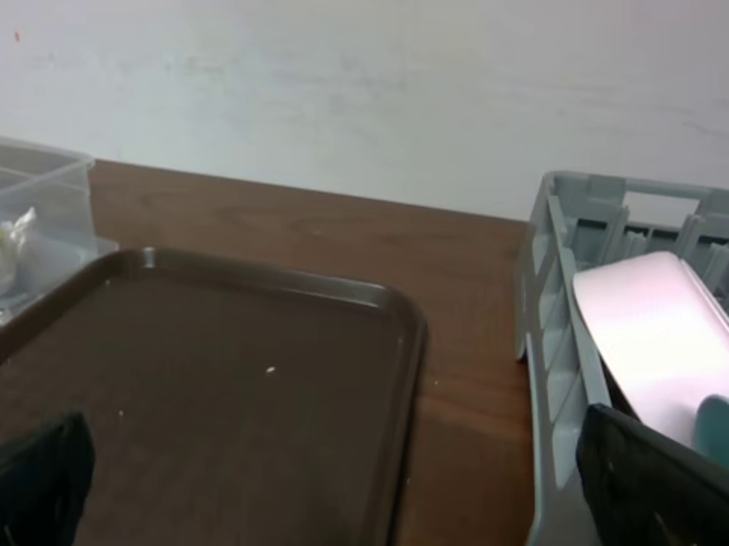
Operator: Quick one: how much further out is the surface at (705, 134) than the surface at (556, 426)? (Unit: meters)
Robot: 0.272 metres
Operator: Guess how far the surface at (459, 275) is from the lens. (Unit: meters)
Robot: 0.484 metres
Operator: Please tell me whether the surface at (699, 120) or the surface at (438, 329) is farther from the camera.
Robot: the surface at (699, 120)
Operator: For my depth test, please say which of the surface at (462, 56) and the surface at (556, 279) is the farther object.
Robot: the surface at (462, 56)
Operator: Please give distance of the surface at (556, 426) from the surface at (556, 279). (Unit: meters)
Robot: 0.118 metres
